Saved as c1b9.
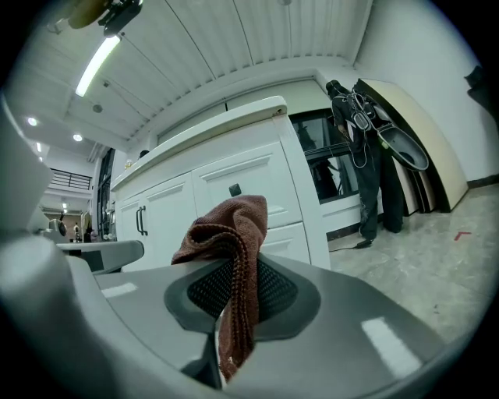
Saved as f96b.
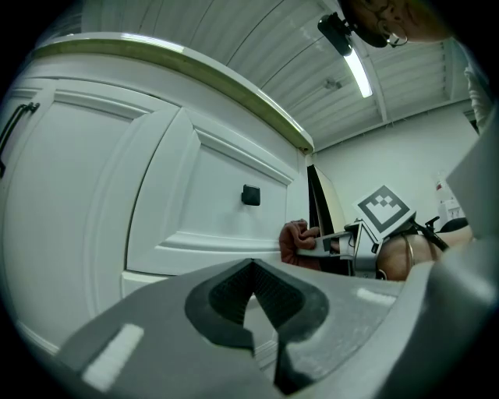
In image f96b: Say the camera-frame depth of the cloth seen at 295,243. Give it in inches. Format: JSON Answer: {"estimate_in": 7.0}
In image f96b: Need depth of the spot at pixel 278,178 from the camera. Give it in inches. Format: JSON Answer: {"estimate_in": 9.4}
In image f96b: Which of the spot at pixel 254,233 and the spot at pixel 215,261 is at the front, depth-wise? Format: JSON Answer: {"estimate": "spot at pixel 215,261"}
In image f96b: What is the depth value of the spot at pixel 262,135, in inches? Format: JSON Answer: {"estimate_in": 9.3}
